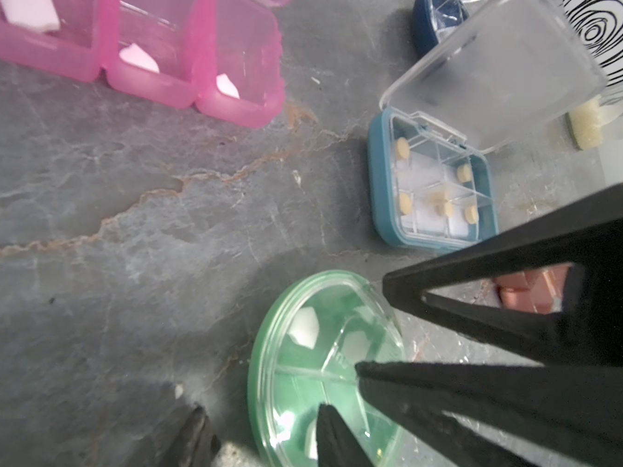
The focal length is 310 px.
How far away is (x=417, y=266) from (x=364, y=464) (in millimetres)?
75

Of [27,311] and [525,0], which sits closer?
[27,311]

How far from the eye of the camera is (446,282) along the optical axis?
0.409ft

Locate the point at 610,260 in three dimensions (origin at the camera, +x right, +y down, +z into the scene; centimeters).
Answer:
(8.4, 0.7, 10.4)

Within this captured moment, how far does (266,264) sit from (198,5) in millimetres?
89

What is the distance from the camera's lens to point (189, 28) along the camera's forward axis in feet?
0.342

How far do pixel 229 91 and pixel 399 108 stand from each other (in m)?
0.095

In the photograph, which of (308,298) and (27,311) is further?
(308,298)

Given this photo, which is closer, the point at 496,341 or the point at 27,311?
the point at 27,311

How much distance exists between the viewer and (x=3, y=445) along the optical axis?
63 mm

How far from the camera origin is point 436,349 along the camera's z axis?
19.0cm

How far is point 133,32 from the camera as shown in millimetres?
101

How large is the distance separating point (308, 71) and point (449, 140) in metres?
0.100

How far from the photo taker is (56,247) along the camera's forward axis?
76mm

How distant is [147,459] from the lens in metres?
0.083

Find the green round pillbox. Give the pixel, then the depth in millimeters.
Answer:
[301,377], 118 millimeters

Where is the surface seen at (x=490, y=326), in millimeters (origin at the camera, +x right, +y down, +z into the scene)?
(67, 33, 130)

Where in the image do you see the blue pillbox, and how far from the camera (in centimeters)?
[432, 185], 20.6 centimeters

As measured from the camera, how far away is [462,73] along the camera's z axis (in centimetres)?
16.0
